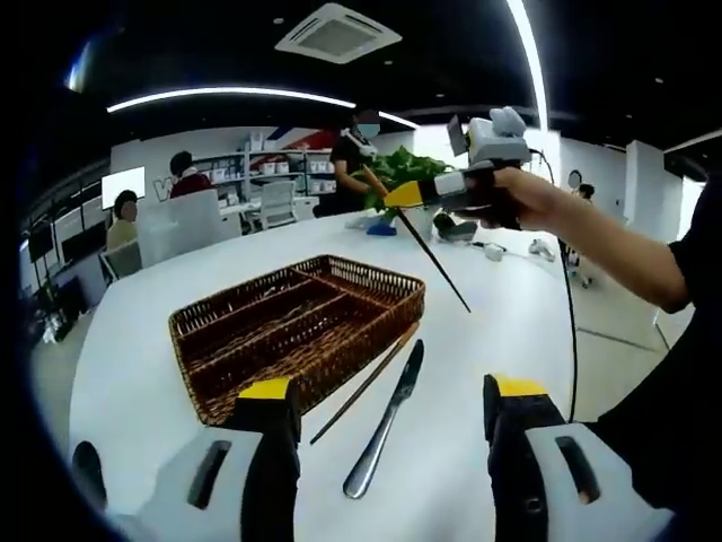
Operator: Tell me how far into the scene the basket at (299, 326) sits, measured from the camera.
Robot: Looks like 284 millimetres.
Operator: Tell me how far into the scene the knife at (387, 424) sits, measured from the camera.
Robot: Looks like 196 millimetres.
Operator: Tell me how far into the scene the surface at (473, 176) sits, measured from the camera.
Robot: Looks like 224 millimetres.
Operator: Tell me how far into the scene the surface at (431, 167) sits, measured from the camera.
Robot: Looks like 648 millimetres.
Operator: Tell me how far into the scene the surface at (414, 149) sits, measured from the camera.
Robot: Looks like 5180 millimetres.
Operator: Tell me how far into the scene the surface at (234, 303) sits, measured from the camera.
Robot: Looks like 343 millimetres.
